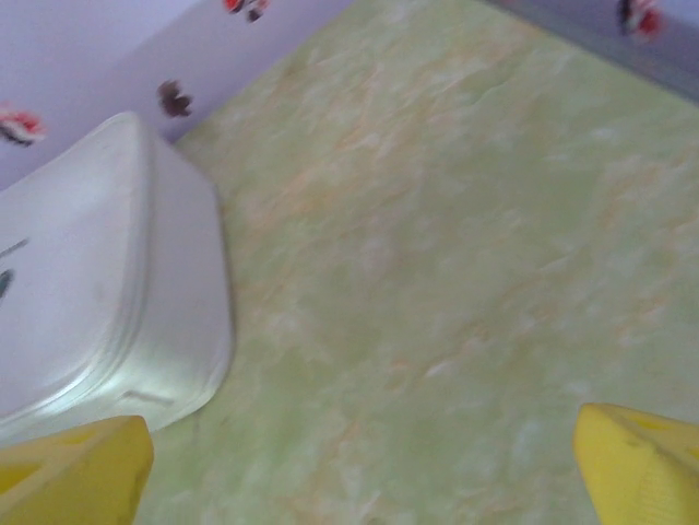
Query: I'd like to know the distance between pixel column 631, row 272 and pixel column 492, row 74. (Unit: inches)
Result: That's roughly 7.1in.
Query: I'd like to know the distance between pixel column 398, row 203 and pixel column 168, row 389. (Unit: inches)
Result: That's roughly 7.4in.
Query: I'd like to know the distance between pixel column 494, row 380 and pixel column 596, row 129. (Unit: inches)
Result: That's roughly 6.6in.
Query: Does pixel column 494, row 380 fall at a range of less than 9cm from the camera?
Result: Nope.
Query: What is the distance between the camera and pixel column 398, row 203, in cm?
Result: Around 29.6cm.
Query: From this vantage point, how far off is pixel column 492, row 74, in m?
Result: Pixel column 492, row 74 sits about 0.316m away.
